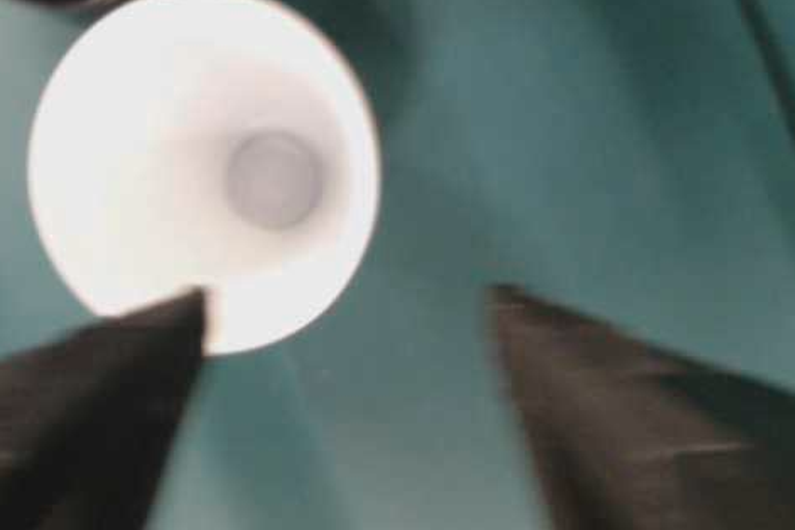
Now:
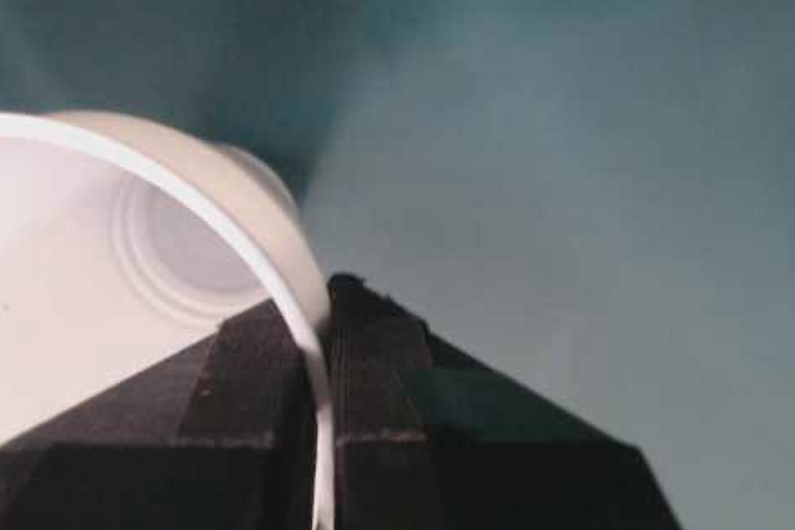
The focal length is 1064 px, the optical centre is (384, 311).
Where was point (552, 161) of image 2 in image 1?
[518, 224]
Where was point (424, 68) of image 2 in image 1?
[437, 150]
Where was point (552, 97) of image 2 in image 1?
[521, 178]
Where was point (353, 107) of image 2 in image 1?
[387, 172]
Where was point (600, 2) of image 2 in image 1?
[556, 116]
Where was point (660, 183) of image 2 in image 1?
[593, 248]
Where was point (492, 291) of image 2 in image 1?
[468, 320]
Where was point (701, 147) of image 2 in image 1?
[621, 224]
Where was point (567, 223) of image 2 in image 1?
[526, 272]
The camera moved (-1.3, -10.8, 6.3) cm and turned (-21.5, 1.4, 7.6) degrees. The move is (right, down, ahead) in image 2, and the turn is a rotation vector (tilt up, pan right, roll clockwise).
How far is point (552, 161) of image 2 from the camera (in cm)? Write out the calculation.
Match in image 1: (518, 224)
Lens distortion: small
Corrected for the turn = (518, 224) rotated by (21.5, -1.4, -7.6) degrees = (462, -228)
Parallax in y = -228 - 161 = -389 px
Pixels from centre = -228 - 311 = -539 px
Depth = (focal length * move down - pixels from centre * move ahead) / parallax = (1064 * (-10.8) - (-539) * 6.3) / (-389) = (-11491.2 - (-3395.7)) / (-389) = -8095.5 / (-389) = 20.8 cm
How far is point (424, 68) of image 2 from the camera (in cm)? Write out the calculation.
Match in image 1: (437, 150)
Lens distortion: small
Corrected for the turn = (437, 150) rotated by (21.5, -1.4, -7.6) degrees = (362, -309)
Parallax in y = -309 - 68 = -377 px
Pixels from centre = -309 - 311 = -620 px
Depth = (focal length * move down - pixels from centre * move ahead) / parallax = (1064 * (-10.8) - (-620) * 6.3) / (-377) = (-11491.2 - (-3906)) / (-377) = -7585.2 / (-377) = 20.1 cm
